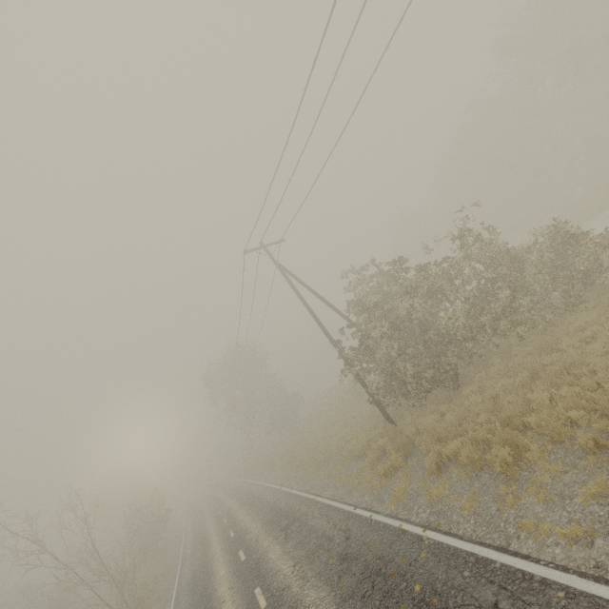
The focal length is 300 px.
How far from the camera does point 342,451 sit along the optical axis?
1783cm

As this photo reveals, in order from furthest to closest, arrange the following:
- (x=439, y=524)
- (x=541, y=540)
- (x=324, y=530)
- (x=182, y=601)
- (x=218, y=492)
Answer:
(x=218, y=492), (x=182, y=601), (x=324, y=530), (x=439, y=524), (x=541, y=540)

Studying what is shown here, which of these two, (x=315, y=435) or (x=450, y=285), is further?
(x=315, y=435)

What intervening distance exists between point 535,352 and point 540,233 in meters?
5.53

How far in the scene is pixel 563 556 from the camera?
4625 millimetres

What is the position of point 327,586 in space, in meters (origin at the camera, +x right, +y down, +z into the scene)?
(0.58, 6.96, 7.52)

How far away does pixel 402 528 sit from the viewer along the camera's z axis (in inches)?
301

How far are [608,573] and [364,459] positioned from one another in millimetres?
10747

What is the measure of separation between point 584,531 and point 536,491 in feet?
3.92

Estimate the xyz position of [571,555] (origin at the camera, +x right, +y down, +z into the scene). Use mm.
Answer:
(3999, 3757, 4562)

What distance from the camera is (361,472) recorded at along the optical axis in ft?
42.4

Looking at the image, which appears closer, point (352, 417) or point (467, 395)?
point (467, 395)

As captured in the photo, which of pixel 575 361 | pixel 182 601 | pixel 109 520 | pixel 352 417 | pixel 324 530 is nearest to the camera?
pixel 575 361

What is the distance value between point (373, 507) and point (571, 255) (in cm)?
1236

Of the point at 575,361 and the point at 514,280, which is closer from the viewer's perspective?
the point at 575,361

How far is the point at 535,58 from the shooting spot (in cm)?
2642

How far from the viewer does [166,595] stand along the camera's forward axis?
17.4m

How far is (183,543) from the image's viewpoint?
26.4 meters

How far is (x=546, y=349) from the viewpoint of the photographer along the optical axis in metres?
10.5
